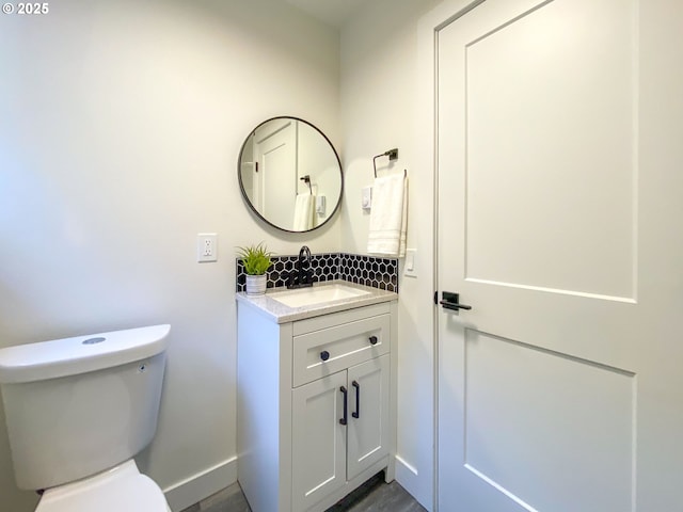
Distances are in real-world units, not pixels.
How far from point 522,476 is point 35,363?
1633 mm

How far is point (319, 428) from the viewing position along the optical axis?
121 centimetres

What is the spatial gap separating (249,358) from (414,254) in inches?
35.5

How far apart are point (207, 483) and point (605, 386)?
1662 millimetres

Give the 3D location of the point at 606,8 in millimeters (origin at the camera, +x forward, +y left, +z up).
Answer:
(845, -757, 708)

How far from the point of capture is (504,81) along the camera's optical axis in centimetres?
107

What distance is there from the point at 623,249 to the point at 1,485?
2159mm

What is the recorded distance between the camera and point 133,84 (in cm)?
122

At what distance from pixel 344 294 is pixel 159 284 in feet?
2.92

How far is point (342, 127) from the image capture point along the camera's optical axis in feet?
6.01

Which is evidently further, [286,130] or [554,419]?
[286,130]

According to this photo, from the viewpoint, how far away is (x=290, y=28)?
1.64 metres

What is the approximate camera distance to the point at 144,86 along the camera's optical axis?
1240 mm

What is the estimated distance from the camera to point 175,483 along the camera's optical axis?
133cm

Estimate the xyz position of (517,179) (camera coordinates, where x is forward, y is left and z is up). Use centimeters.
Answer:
(105, -62, 27)

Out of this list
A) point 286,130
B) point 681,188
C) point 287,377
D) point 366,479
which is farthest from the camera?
point 286,130

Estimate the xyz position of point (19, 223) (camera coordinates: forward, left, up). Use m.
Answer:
(1.04, 1.13, 0.11)

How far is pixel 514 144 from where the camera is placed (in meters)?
1.05

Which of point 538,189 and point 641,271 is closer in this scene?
point 641,271

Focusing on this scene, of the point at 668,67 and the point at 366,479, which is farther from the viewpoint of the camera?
the point at 366,479

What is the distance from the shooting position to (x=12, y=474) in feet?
3.47

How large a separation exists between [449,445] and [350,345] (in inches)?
23.3

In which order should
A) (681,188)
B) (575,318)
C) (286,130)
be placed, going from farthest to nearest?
(286,130), (575,318), (681,188)
